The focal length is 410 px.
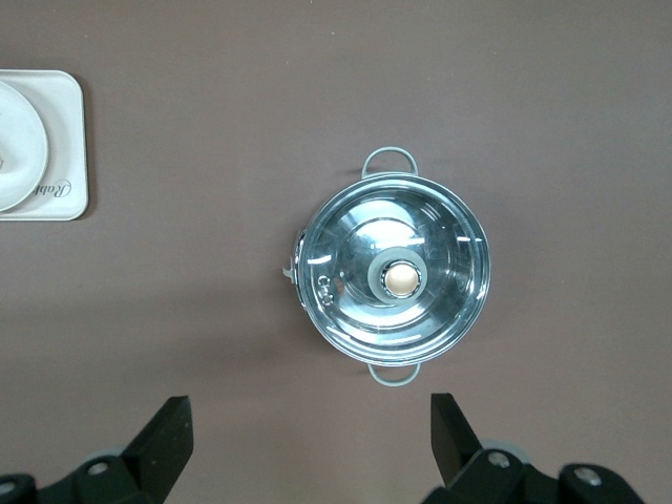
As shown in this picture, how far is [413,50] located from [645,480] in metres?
0.796

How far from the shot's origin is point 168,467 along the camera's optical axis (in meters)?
0.128

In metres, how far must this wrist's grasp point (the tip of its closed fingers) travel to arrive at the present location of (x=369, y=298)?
0.426

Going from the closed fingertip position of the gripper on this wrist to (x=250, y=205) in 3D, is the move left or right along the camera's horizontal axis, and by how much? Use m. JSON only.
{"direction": "left", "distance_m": 0.125}

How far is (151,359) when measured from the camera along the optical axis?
643 mm

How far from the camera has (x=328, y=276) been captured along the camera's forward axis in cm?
58.2

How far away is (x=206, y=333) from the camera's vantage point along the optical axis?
25.25 inches

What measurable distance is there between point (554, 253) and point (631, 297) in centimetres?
14.8

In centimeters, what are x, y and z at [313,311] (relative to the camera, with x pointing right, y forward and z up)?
(-3.2, 52.4, -7.4)

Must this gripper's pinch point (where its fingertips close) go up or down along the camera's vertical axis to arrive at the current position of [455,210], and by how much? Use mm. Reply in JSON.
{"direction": "up", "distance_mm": 115}

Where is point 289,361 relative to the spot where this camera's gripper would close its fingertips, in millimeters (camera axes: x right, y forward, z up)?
(-68, 484, -113)

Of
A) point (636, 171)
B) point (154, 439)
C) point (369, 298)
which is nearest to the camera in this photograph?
point (154, 439)

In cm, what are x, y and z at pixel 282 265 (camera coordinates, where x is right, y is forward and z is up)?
(-8.7, 63.4, -1.8)

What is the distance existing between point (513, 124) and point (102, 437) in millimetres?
819

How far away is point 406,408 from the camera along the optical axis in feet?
2.158

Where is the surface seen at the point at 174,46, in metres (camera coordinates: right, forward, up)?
(-0.245, 0.601, 0.309)

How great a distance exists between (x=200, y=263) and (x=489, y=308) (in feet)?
1.515

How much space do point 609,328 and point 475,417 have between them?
26.1 centimetres

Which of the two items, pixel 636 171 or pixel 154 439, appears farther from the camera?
pixel 636 171

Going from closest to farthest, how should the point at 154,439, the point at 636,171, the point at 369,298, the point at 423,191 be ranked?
the point at 154,439 → the point at 423,191 → the point at 369,298 → the point at 636,171

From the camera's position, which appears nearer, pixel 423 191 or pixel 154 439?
pixel 154 439

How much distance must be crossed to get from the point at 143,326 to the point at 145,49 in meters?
0.421

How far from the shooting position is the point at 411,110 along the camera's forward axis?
61.6 centimetres

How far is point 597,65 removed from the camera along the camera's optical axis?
0.613 m

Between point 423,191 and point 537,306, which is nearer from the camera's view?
point 423,191

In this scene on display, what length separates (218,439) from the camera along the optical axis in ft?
2.155

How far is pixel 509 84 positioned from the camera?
2.015ft
